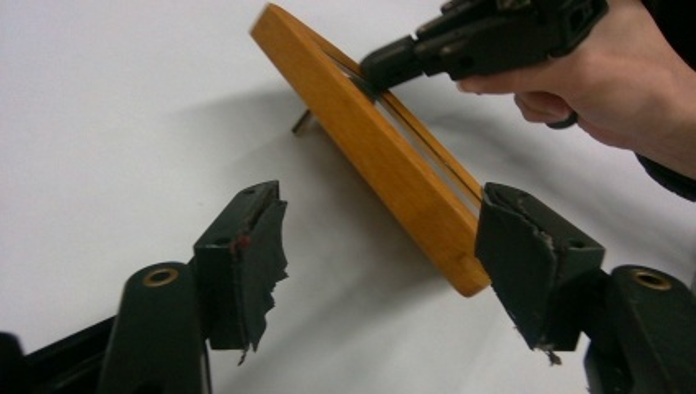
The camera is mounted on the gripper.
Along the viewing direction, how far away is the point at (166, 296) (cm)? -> approximately 6.3 cm
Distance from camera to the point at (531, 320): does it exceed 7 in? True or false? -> false
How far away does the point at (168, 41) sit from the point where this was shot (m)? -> approximately 0.276 m
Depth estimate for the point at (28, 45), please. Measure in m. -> approximately 0.241 m
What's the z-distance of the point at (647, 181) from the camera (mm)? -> approximately 319 mm
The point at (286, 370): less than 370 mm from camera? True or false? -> true
